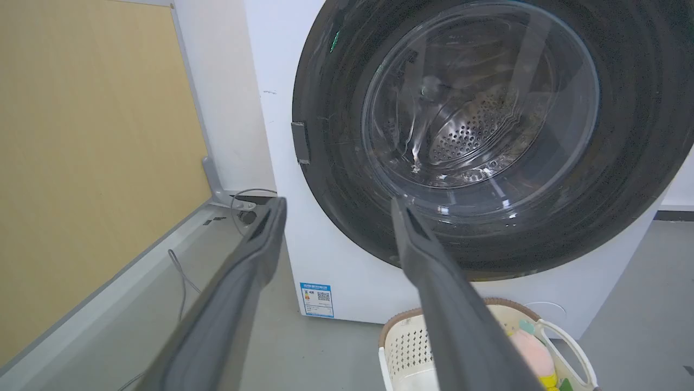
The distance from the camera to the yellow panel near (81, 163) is 62.3 cm.
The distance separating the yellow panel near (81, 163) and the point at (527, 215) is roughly 95.4 cm.
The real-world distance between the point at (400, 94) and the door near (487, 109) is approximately 13.5 cm.
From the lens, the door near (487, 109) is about 39.9 cm away.
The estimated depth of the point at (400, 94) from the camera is 39.9 cm.
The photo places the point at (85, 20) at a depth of 59.2 cm.
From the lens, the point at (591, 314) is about 49.2 cm away.
